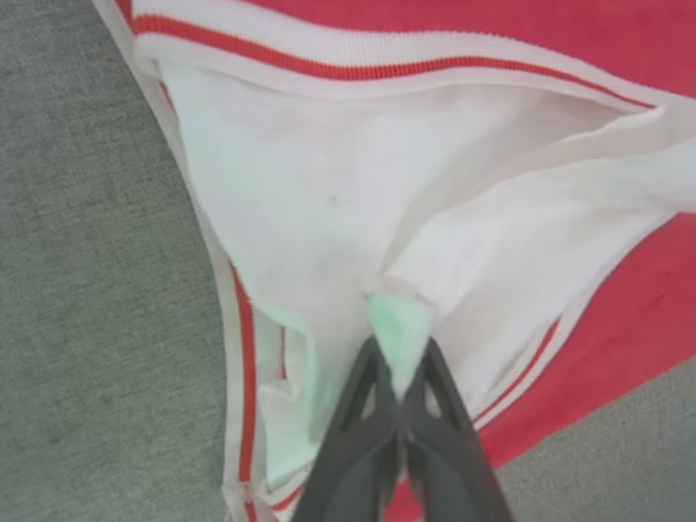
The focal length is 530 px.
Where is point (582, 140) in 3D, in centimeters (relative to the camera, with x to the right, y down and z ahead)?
(6.7, -3.5, 14.6)

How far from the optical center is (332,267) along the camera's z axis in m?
0.13

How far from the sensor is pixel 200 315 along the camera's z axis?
0.16 meters

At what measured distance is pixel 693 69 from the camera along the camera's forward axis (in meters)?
0.17

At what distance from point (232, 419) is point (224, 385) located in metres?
0.01

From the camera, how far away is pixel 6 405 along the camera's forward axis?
14.8cm

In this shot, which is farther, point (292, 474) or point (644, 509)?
point (644, 509)

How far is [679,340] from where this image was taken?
0.642 ft

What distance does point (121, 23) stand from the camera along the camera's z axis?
5.67 inches

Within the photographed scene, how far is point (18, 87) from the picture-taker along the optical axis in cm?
14.4

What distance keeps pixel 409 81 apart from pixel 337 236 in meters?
0.04

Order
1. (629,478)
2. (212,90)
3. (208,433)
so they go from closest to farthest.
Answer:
(212,90) < (208,433) < (629,478)

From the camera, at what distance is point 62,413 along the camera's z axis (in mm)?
152

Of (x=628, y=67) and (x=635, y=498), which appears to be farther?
(x=635, y=498)

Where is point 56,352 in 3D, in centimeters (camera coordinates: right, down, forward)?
(-7.9, 2.5, 15.0)

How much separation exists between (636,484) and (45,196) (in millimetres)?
243

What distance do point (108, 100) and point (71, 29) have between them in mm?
19

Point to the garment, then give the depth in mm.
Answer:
(476, 16), 145 mm
